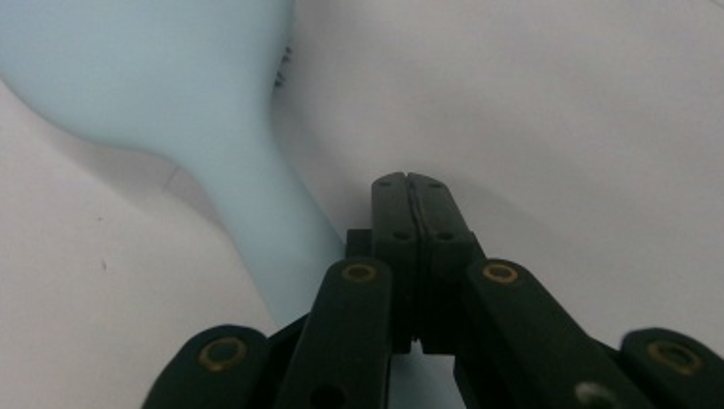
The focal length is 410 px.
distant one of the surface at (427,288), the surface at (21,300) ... The surface at (21,300).
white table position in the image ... (586,114)
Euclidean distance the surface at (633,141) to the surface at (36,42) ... 15.2 cm.
